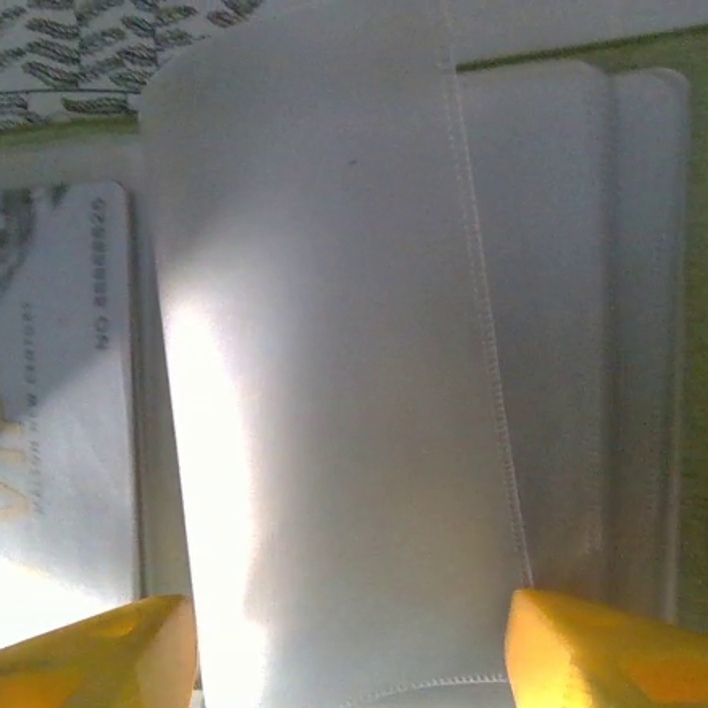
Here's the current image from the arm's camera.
[request] To drag the card near (16, 370) away from the centre of the photo, which way should it be pulled, right or left?
[reply] Left.
[request] If the gripper must move away from the card near (16, 370), should it shift right or left in this view?
[reply] Right.
